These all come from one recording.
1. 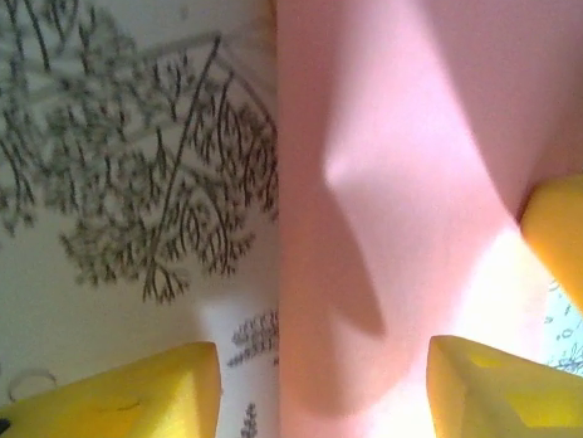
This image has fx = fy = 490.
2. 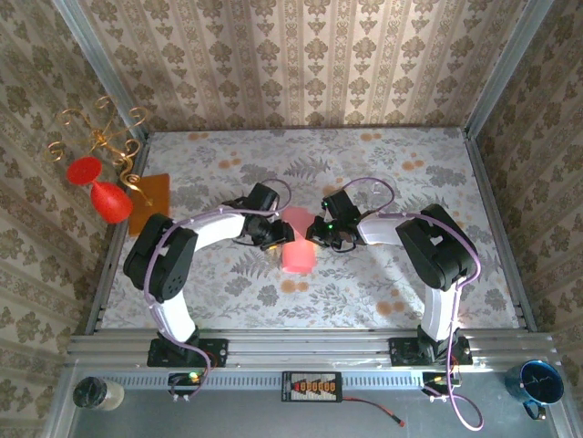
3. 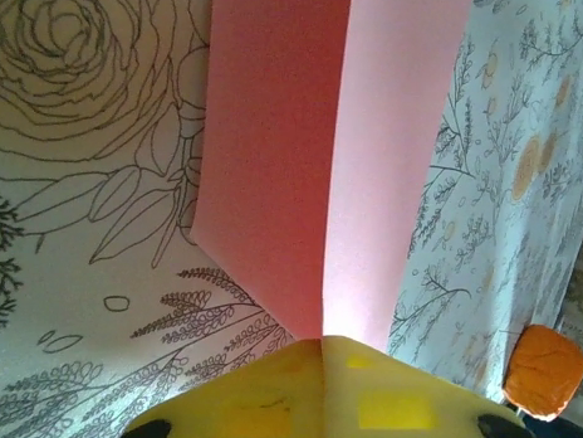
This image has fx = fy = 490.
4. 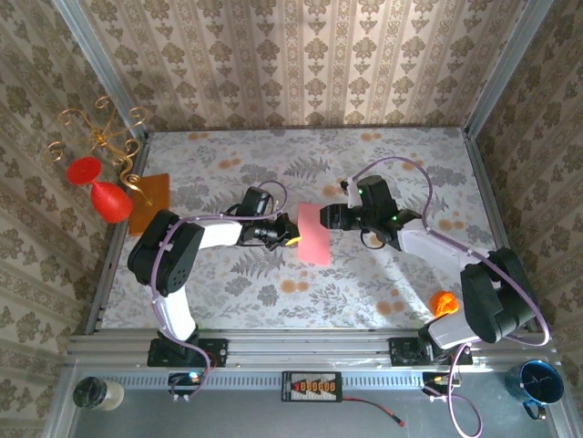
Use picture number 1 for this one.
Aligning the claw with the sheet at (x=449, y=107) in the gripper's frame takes 1.1 inches right and 1.6 inches up.
